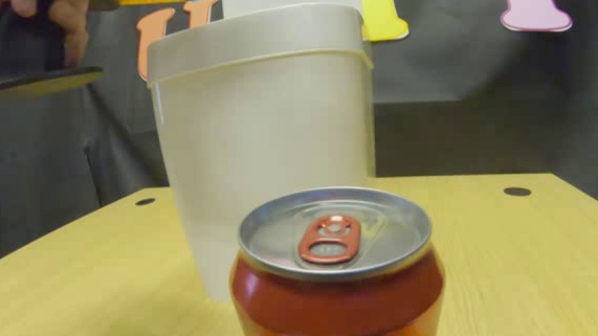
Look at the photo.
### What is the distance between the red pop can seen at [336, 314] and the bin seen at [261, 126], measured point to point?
I'd say 21.7 centimetres.

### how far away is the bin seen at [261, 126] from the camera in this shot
I'd say 27.1 centimetres.

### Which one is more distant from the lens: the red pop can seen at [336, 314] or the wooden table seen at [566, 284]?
The wooden table lies farther out.

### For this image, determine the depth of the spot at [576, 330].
About 17.4 centimetres.

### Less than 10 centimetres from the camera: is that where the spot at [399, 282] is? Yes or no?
yes

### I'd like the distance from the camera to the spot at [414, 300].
Roughly 7.6 centimetres.

